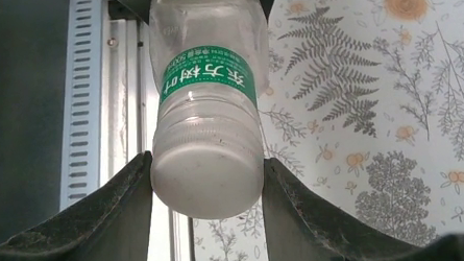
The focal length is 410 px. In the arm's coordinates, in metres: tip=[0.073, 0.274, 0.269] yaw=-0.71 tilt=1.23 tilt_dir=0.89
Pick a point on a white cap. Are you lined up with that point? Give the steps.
White cap: pixel (208, 158)
Where the gripper would land, going straight down: (208, 164)
Offset right in the picture: about 0.001 m
Offset up in the picture: about -0.002 m
Picture right, in the arm's axes = (cos(yaw), sin(yaw)) = (cos(-0.71), sin(-0.71)) = (0.758, -0.652)
Picture up, in the arm's axes = (-sin(yaw), cos(yaw)) = (0.652, 0.758)
Move = offset right * picture right + offset up * picture up = 0.001 * (0.758, -0.652) + (-0.002) * (0.652, 0.758) = (-0.001, -0.002) m
New position = tip + move = (0.073, 0.274) + (-0.001, -0.002) = (0.072, 0.272) m
Length of the move = sqrt((-0.001)^2 + (-0.002)^2) = 0.002 m
Lined up (within 0.02 m)? 0.002 < 0.02, so yes
